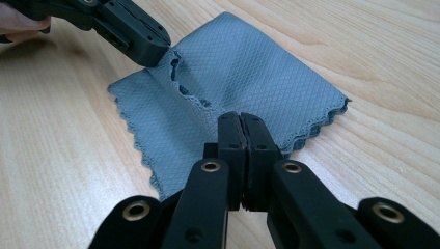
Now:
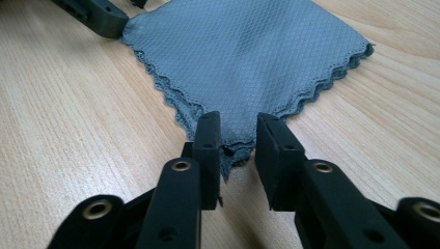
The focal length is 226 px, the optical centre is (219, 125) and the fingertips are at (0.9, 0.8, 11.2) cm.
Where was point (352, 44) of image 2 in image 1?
[331, 99]
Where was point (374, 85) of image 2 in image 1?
[346, 144]
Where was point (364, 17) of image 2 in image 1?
[343, 67]
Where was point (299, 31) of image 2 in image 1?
[279, 86]
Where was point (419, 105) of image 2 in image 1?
[390, 166]
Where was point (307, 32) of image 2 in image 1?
[287, 87]
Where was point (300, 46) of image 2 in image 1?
[280, 101]
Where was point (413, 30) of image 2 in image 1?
[391, 81]
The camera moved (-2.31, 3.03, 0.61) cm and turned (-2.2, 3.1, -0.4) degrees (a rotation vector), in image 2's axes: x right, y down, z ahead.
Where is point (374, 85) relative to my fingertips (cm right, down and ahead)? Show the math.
In image 1: (346, 144)
Lens distortion: small
Corrected for the turn = (346, 144) rotated by (2.2, -3.1, 0.4) degrees = (330, 136)
Parallax in y = 136 - 85 = 51 px
Pixels from centre = 136 - 125 = 11 px
Depth = (focal length * move down - pixels from centre * move ahead) / parallax = (226 * 3.03 - 11 * 0.61) / 51 = (684.78 - 6.71) / 51 = 678.07 / 51 = 13.3 cm
Right of the camera = (x - centre x) * depth / focal length = (374 - 219) * 13.3 / 226 = 9.1 cm
Down from the camera = (y - centre y) * depth / focal length = (85 - 125) * 13.3 / 226 = -2.4 cm
From the fingertips = (right, down, depth) - fingertips = (9.1, -2.4, 13.3) - (0.9, 0.8, 11.2) = (8.2, -3.2, 2.1) cm
Is that point where the fingertips would close? no
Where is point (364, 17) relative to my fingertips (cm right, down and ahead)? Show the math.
In image 1: (343, 67)
Lens distortion: small
Corrected for the turn = (343, 67) rotated by (2.2, -3.1, 0.4) degrees = (329, 60)
Parallax in y = 60 - 17 = 43 px
Pixels from centre = 60 - 125 = -65 px
Depth = (focal length * move down - pixels from centre * move ahead) / parallax = (226 * 3.03 - (-65) * 0.61) / 43 = (684.78 - (-39.65)) / 43 = 724.43 / 43 = 16.8 cm
Right of the camera: about 10.9 cm
Down from the camera: about -8.2 cm
From the fingertips = (right, down, depth) - fingertips = (10.9, -8.2, 16.8) - (0.9, 0.8, 11.2) = (10.0, -9.0, 5.6) cm
Is that point where the fingertips would close? no
